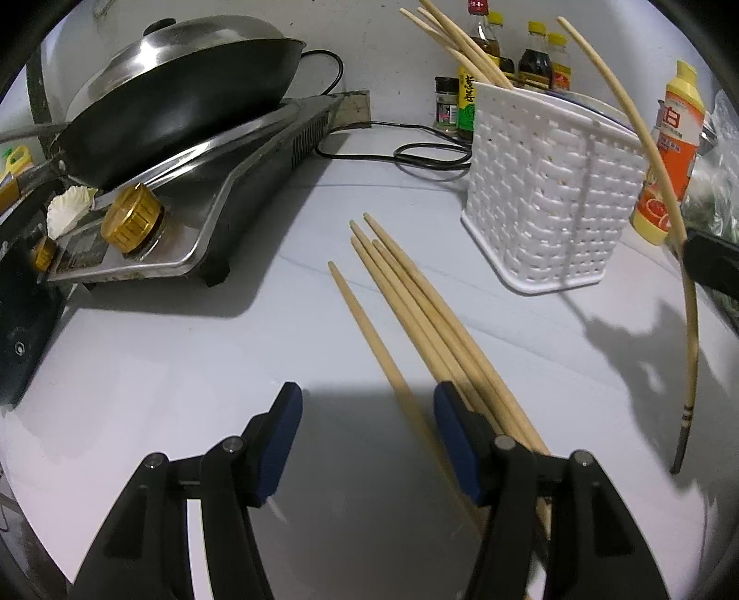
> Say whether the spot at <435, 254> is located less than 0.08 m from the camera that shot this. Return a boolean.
False
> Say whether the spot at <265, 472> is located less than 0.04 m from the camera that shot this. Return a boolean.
False
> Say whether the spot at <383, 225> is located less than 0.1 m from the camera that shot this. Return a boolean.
False
